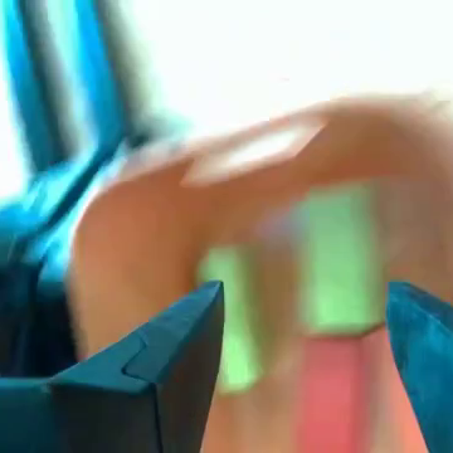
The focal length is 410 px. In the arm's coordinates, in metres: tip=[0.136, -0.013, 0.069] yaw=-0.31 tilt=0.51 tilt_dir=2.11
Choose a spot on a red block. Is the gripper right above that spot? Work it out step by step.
Red block: at (335, 379)
Where the gripper would land: (359, 271)
Offset right in the picture ≈ -0.012 m
Offset up in the picture ≈ -0.049 m
Picture right, in the arm's axes = (cos(yaw), sin(yaw)) = (cos(-0.31), sin(-0.31)) = (0.952, -0.305)
Picture up, in the arm's axes = (-sin(yaw), cos(yaw)) = (0.305, 0.952)
Move = offset right × picture right + offset up × picture up = -0.012 × (0.952, -0.305) + (-0.049) × (0.305, 0.952) = (-0.026, -0.043) m
New position = tip + move = (0.136, -0.013) + (-0.026, -0.043) = (0.110, -0.056) m
Distance to move = √((-0.026)² + (-0.043)²) = 0.050 m
Lined up (within 0.02 m)? 0.050 ≥ 0.02, so no
